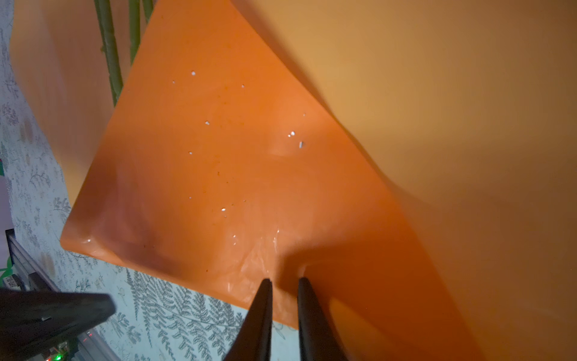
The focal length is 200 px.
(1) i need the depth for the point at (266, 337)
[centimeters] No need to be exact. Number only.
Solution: 7
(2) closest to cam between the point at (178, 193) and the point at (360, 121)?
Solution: point at (360, 121)
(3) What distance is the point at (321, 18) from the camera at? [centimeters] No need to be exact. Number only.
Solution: 8
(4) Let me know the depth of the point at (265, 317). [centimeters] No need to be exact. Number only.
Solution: 7
